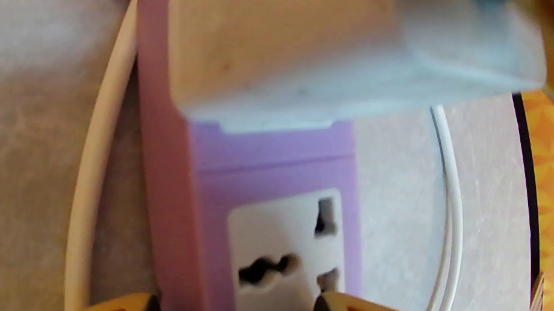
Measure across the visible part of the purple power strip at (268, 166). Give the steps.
Actual size ≈ 5.7 cm
Edges: (145, 175), (354, 161)
Size in pixels = √((354 - 145)² + (175 - 161)²) = 209 px
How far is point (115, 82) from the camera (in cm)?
10.9
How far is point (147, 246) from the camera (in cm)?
10.9
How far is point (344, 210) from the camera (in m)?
0.11
